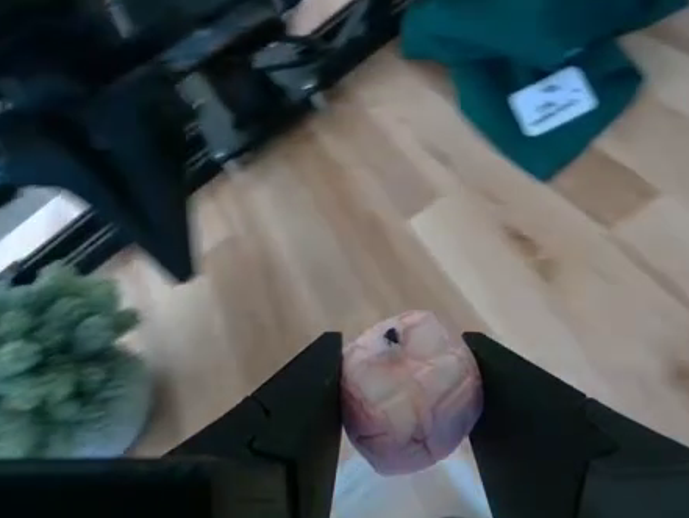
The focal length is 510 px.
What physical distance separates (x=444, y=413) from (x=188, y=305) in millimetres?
389

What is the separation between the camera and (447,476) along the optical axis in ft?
0.89

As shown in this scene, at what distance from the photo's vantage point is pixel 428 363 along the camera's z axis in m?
0.09

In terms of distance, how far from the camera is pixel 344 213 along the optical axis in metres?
0.41

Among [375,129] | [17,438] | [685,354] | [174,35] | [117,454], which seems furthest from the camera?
[375,129]

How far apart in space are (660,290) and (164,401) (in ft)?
1.16

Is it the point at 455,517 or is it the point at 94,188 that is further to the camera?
the point at 455,517

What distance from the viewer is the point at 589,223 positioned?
0.30m

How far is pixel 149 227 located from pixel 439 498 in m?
0.20

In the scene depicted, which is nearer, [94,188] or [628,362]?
[94,188]

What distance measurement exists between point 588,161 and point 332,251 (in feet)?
0.63

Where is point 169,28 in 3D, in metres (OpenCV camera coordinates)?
(-0.067, -0.088, 0.197)

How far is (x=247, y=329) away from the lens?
39.6 centimetres

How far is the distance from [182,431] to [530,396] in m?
0.35

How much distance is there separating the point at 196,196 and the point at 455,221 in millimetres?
288

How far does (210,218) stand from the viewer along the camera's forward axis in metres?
0.49

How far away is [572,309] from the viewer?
0.28 m

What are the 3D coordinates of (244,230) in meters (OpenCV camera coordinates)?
(-0.089, -0.025, 0.459)

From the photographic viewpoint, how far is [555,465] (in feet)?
0.21

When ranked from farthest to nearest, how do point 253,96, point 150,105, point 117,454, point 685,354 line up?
1. point 253,96
2. point 117,454
3. point 685,354
4. point 150,105

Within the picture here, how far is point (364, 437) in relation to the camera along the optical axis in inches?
3.48

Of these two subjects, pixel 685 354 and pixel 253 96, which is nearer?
pixel 685 354

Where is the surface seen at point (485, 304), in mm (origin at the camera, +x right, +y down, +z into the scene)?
(88, 28, 311)
